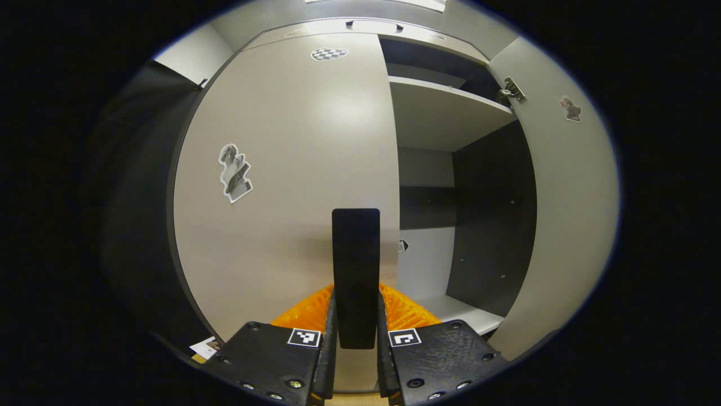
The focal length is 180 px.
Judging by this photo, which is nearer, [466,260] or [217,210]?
[217,210]

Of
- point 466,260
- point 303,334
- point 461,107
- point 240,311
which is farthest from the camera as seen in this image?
point 466,260

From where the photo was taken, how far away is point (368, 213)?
0.335ft

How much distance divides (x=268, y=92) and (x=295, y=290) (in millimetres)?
214

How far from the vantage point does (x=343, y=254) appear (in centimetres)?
10.3

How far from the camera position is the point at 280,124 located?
13.1 centimetres

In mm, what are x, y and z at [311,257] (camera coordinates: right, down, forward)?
(-37, 46, 131)

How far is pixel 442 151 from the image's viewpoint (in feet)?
1.42

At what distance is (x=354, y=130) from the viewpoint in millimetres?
136

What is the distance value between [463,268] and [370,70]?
1.599ft

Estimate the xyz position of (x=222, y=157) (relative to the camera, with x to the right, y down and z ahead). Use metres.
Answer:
(-0.127, -0.051, 0.126)

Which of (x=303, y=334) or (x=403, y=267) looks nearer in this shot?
(x=303, y=334)

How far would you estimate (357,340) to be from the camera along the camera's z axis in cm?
10.4

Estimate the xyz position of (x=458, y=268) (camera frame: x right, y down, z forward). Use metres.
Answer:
(0.264, 0.187, 0.401)

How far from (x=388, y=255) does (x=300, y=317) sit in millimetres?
83

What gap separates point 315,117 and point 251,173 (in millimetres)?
76

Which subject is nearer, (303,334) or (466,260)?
(303,334)

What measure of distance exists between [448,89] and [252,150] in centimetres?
24.4

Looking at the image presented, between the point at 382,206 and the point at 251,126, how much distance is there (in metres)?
0.14

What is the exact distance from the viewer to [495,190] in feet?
0.91

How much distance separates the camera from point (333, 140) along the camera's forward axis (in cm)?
13.4

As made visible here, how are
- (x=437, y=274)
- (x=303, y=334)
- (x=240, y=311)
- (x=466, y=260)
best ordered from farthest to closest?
(x=437, y=274)
(x=466, y=260)
(x=240, y=311)
(x=303, y=334)

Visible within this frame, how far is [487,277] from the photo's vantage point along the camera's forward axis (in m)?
0.28
